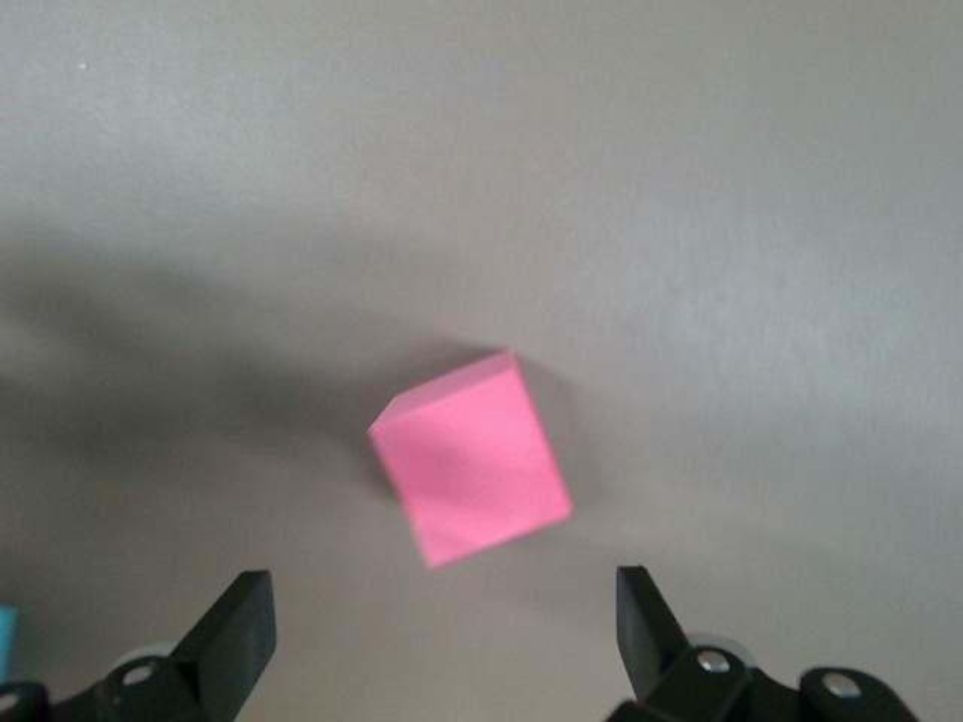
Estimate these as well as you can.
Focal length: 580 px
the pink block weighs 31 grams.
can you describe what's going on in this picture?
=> a pink block sits on a plain grey surface, with soft shadows stretching off to the left. two black gripper fingers reach in from the bottom, and a bit of something light blue peeks in at the left edge.
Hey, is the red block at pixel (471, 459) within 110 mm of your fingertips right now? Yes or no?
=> yes
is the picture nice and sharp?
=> no, it's a bit blurry
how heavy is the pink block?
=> 31 grams
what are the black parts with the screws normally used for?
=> they're gripper fingers, used for grabbing and holding things.
